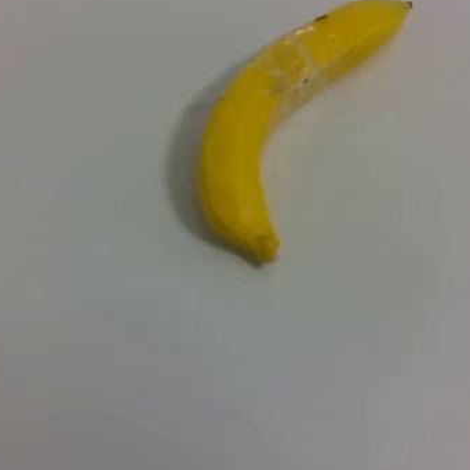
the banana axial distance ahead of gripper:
12.1 inches
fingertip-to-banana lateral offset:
1.2 inches right
